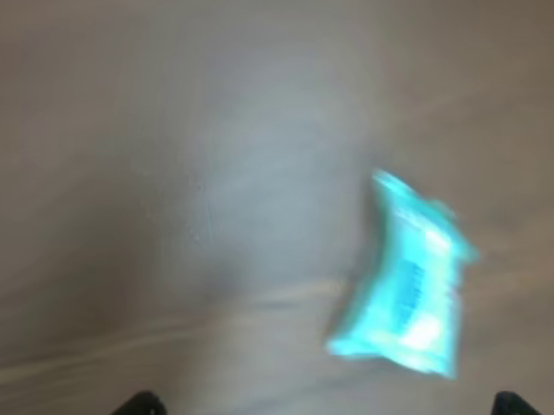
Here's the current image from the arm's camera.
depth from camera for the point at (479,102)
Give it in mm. Approx. 428 mm.
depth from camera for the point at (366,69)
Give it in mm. Approx. 417 mm.
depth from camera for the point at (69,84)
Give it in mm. Approx. 391 mm.
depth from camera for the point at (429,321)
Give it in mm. Approx. 377 mm.
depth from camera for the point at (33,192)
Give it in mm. Approx. 385 mm.
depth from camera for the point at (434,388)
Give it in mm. Approx. 414 mm.
